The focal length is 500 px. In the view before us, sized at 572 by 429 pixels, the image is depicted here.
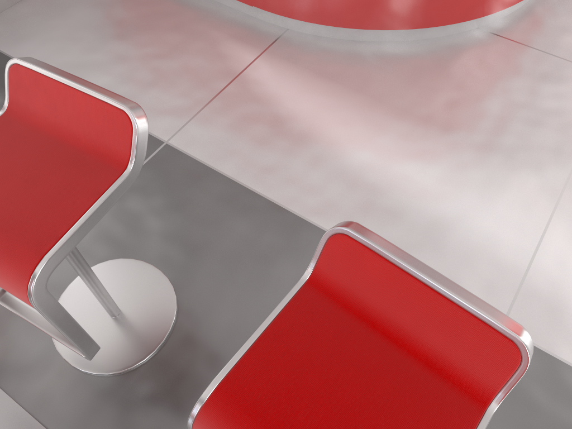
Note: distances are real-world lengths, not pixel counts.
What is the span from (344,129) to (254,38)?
76cm

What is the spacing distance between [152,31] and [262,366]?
220 centimetres

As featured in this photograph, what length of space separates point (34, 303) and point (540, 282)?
63.2 inches

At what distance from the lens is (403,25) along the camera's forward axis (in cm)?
240

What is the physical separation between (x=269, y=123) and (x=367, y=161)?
471mm

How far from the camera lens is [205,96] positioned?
2.30 m

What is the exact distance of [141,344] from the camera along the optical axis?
5.34 ft

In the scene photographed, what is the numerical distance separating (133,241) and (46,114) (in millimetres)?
776

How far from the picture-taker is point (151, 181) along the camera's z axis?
2.02 m

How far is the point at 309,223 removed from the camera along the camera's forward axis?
6.25 feet

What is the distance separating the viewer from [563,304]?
5.62 ft

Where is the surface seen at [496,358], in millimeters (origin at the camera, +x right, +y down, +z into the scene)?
(339, 232, 796)

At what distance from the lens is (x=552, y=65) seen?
94.9 inches

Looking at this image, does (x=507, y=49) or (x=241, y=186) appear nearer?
(x=241, y=186)

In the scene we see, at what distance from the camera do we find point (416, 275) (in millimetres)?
830

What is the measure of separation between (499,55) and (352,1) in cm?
79

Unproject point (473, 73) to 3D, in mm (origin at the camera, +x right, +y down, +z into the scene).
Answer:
(901, -678, 2382)

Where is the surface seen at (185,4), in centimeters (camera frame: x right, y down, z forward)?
(-55, -114, 270)

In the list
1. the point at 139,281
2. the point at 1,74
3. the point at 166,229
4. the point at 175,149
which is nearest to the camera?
the point at 139,281

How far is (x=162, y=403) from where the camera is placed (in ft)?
5.04

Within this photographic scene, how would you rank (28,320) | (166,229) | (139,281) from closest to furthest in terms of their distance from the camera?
(28,320)
(139,281)
(166,229)

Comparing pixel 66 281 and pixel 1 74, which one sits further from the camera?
pixel 1 74

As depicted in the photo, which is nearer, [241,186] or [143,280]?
[143,280]
